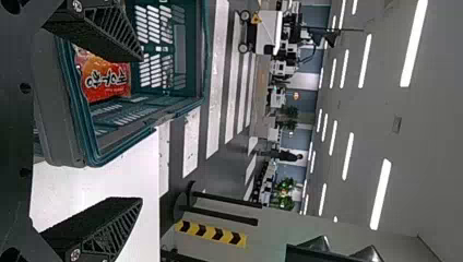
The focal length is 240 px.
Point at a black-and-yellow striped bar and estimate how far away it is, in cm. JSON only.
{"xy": [210, 233], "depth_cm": 251.5}
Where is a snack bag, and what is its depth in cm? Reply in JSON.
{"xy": [105, 75], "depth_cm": 36.4}
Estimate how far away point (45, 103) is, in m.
0.19
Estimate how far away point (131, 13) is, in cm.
45.3
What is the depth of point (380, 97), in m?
4.42
